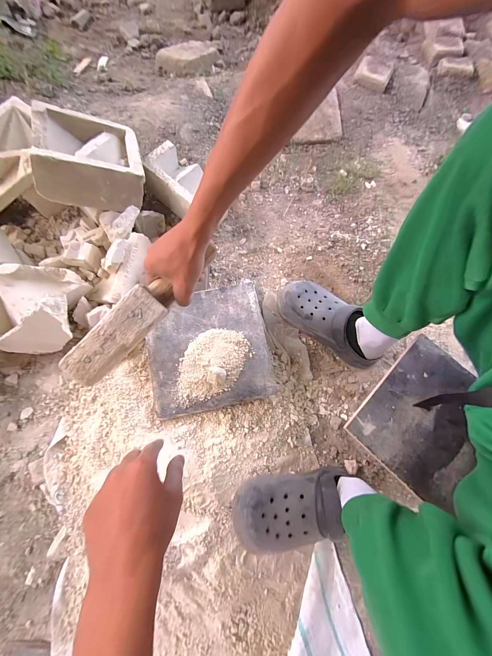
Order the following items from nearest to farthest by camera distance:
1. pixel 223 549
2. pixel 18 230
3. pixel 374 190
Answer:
pixel 223 549 < pixel 18 230 < pixel 374 190

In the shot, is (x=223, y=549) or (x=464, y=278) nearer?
(x=464, y=278)

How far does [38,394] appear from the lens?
536mm

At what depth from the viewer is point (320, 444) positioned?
56.6 cm

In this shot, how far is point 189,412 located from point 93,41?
5.172ft

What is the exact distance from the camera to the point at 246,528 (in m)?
0.387

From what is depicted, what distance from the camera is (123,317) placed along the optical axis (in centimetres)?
31.6

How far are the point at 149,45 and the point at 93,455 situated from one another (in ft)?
5.139

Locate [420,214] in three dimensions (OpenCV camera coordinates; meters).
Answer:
(0.201, -0.131, 0.295)

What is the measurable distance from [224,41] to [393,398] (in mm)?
1572

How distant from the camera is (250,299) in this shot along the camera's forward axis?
1.837ft

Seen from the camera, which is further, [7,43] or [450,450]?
[7,43]

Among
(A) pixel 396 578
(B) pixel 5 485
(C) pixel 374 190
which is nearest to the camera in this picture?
(A) pixel 396 578

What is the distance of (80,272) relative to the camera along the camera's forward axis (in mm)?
594

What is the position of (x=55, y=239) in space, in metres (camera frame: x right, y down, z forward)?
(-0.489, -0.227, 0.657)

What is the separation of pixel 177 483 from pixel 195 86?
3.496ft

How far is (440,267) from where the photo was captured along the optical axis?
0.953ft

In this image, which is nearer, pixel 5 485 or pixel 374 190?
pixel 5 485

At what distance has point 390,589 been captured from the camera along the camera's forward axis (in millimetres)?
202

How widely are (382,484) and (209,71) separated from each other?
1.479 meters

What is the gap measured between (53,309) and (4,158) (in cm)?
36.6

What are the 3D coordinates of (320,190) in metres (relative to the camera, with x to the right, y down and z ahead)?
(0.211, -0.390, 0.727)

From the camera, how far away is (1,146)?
1.995ft
